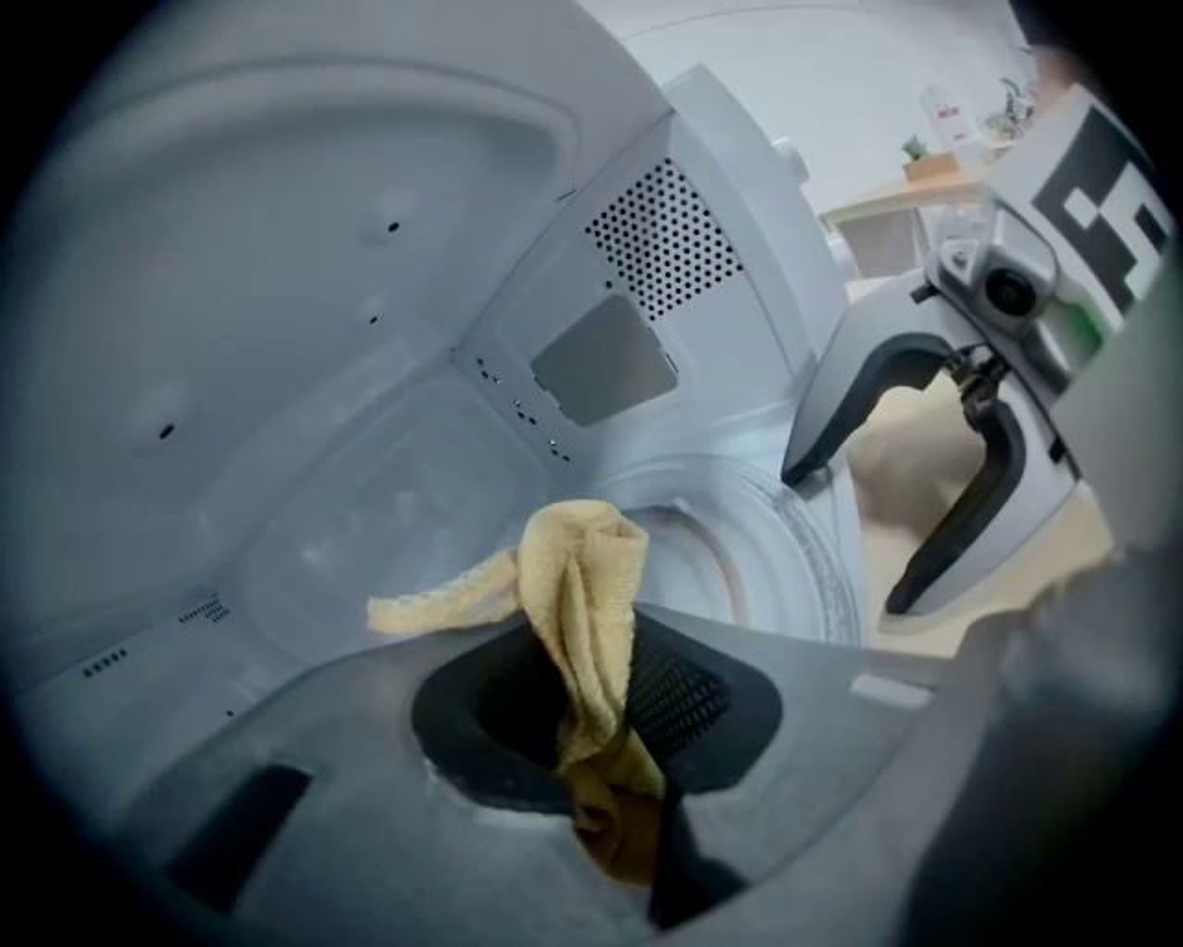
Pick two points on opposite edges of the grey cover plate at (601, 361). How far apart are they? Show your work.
Actual span ≈ 7.2 cm
Edges: (570, 325), (637, 404)
Span in the image = √((637 − 570)² + (404 − 325)²) = 104 px
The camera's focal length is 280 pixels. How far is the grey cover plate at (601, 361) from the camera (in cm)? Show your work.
Distance from the camera = focal length × actual span ÷ span in the image = 280 × 7.2 ÷ 104 = 19.4 cm
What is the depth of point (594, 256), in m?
0.134
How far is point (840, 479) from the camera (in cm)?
10.7
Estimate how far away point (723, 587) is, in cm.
11.1
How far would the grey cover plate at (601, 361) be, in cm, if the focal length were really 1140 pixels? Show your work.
Distance from the camera = focal length × actual span ÷ span in the image = 1140 × 7.2 ÷ 104 = 78.9 cm
